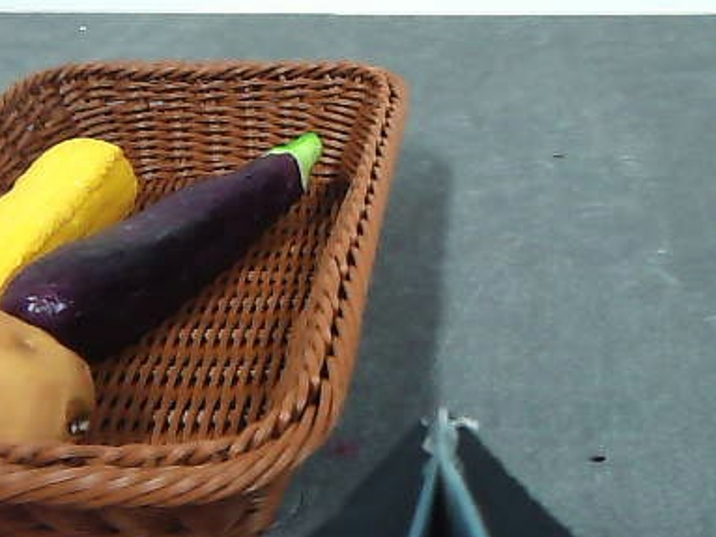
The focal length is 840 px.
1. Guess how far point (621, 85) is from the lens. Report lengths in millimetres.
568 millimetres.
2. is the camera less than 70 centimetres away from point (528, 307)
Yes.
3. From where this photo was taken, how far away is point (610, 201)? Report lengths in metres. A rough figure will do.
0.43 metres.
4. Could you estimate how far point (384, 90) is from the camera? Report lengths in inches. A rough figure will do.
16 inches.
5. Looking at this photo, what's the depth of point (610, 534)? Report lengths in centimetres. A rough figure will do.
26 centimetres.
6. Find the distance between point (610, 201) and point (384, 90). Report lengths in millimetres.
134 millimetres.
